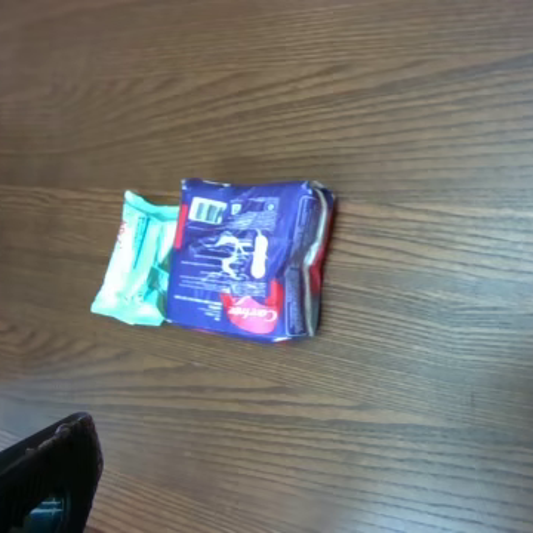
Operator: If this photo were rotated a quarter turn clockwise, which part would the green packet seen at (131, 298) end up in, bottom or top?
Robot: top
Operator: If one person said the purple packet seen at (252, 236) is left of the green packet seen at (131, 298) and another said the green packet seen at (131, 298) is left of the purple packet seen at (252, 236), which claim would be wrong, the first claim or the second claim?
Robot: the first claim
